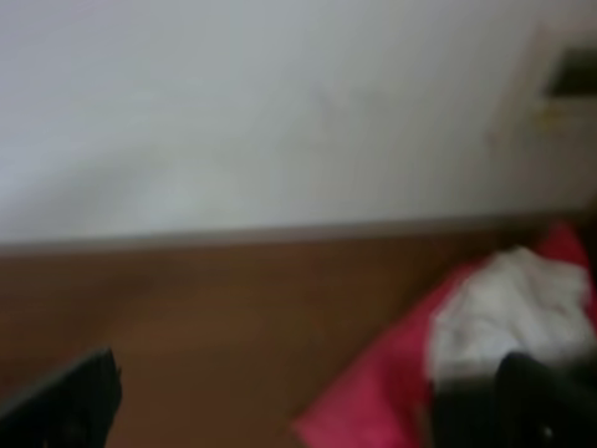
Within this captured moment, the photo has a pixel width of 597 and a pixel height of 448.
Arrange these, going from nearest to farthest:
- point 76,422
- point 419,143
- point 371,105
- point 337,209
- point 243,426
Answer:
point 76,422 < point 243,426 < point 371,105 < point 419,143 < point 337,209

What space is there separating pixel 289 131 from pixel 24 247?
1.137 ft

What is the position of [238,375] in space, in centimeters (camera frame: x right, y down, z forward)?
(-5.9, 14.9, 39.8)

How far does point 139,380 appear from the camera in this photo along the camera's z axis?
15.37 inches

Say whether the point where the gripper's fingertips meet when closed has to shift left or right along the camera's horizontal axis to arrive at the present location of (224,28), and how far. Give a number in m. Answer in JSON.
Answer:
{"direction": "left", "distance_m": 0.060}

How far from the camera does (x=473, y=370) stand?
14.86 inches

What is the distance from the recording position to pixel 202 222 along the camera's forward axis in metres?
0.492

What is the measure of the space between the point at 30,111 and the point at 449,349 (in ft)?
1.447

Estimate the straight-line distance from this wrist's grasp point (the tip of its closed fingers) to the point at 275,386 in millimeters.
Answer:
323

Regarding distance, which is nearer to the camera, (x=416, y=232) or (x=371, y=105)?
(x=371, y=105)

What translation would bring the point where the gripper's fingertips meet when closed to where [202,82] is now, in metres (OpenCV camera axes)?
(-0.086, -0.158, 0.259)

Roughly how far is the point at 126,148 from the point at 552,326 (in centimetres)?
45.6

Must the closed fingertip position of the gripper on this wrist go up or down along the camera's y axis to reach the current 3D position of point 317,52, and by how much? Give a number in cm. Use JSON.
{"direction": "up", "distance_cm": 18.2}

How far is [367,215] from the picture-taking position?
523 mm

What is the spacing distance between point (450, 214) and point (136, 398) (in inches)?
17.02

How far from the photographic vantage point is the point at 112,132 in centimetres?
38.1

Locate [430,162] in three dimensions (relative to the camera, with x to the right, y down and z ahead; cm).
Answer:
(15.3, -7.1, 46.3)

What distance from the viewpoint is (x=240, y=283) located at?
46.6 cm

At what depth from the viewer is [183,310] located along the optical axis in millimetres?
439

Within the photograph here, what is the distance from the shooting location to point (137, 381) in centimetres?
38.9

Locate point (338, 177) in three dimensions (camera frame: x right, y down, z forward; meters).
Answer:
(0.047, -0.054, 0.463)

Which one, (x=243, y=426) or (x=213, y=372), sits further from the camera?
(x=213, y=372)

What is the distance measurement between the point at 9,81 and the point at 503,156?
0.499 m

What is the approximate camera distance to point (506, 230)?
21.22 inches

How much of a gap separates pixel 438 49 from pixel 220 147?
0.225m

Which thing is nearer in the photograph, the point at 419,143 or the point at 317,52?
the point at 317,52

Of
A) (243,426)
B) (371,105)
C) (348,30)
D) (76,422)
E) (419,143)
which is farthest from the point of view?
(419,143)
